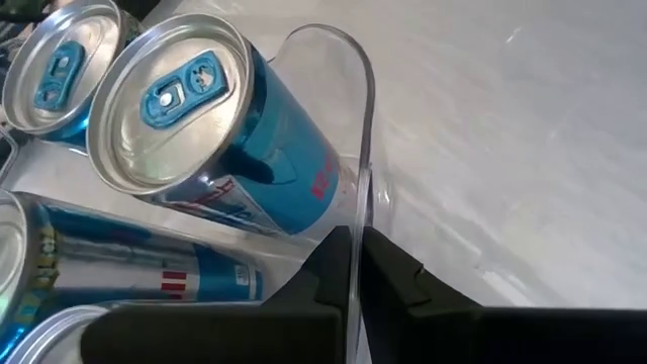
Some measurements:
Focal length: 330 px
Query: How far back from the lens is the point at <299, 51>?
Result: 26 centimeters
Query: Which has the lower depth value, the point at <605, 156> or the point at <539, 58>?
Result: the point at <605, 156>
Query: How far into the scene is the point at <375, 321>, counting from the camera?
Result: 8 centimeters
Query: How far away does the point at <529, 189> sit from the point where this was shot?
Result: 17 centimeters
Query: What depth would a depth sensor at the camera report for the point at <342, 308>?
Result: 6 centimeters
